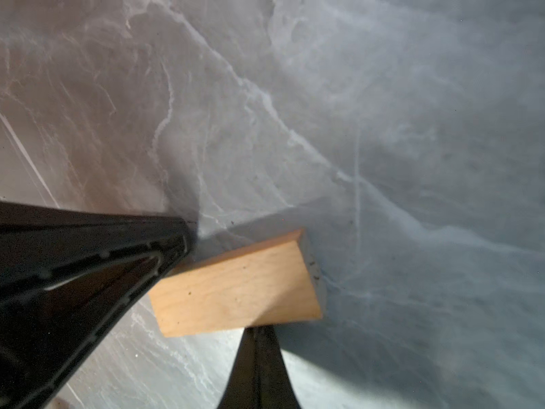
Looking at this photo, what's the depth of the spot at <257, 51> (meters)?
In camera coordinates, the spot at <257, 51> has a depth of 0.083 m.
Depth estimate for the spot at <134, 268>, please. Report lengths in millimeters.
The spot at <134, 268> lies at roughly 92 mm from the camera.
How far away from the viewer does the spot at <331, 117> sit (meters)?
In this image, the depth of the spot at <331, 117> is roughly 0.078 m.
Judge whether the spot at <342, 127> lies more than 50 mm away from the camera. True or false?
True.
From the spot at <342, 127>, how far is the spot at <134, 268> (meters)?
The distance of the spot at <342, 127> from the spot at <134, 268> is about 0.095 m.
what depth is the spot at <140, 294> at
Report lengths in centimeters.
Looking through the camera, the spot at <140, 294> is about 9.1 cm away.
